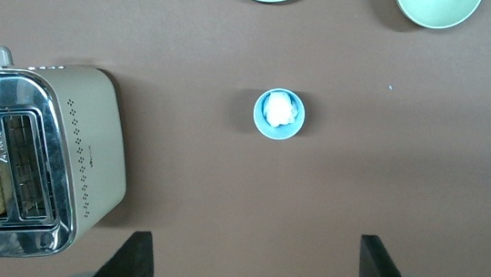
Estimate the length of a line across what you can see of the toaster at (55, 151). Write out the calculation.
Actual size ≈ 25.6 cm
Edges: (55, 66), (55, 253)
Size in the image = 253 - 66 = 187 px
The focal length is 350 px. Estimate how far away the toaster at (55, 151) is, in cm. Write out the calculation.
Distance from the camera = focal length · actual size / size in the image = 350 · 25.6 / 187 = 47.9 cm
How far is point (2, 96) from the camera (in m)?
0.432
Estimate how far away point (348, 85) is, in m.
0.601
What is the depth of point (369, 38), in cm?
58.7
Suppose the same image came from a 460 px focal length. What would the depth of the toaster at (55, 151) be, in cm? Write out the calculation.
Distance from the camera = focal length · actual size / size in the image = 460 · 25.6 / 187 = 63.0 cm
